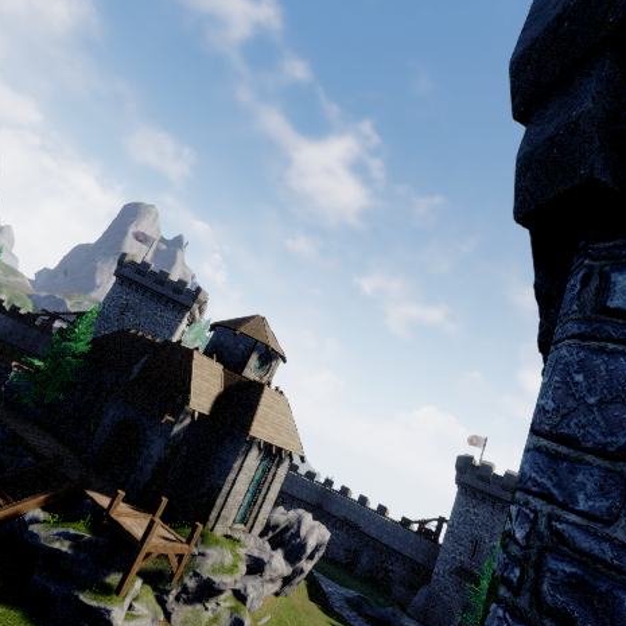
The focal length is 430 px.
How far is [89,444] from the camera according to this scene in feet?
92.6

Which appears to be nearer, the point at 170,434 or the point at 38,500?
the point at 38,500

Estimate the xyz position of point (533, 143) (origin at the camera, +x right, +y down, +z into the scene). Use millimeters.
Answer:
(2064, -1591, 3927)

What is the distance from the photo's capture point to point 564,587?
8.80ft

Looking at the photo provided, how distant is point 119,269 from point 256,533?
38.3 meters

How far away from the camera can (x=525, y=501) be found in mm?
3059

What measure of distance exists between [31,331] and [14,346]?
244 cm

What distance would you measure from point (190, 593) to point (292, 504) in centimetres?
3843

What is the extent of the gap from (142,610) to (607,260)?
23.9m

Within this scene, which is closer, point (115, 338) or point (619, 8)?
point (619, 8)

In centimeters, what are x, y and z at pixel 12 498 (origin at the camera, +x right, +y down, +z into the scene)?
(-1475, 908, 2183)

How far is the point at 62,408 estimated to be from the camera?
1422 inches

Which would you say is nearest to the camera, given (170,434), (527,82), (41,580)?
(527,82)

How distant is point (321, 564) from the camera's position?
161ft

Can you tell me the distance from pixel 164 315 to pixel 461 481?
40.7 m

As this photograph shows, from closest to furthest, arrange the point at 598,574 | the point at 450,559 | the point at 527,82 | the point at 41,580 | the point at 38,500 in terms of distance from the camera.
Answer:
the point at 598,574
the point at 527,82
the point at 41,580
the point at 38,500
the point at 450,559

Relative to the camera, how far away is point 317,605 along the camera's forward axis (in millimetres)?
35050

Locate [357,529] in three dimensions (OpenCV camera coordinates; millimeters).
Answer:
(5650, 27216, 55558)

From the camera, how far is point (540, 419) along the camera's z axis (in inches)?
131

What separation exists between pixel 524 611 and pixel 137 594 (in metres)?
22.9

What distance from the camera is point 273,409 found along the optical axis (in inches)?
1168

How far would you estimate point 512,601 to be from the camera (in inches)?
112
